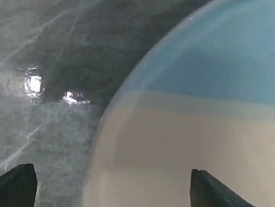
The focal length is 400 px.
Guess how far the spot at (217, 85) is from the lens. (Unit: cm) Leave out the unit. 16.8
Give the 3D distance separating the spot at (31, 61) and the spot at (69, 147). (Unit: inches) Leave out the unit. 2.0
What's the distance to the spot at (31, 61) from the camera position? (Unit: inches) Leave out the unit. 8.0
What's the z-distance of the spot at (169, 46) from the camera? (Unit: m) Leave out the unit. 0.164
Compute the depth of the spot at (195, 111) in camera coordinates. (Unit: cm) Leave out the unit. 17.1
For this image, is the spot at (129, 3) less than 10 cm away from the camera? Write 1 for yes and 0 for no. 0
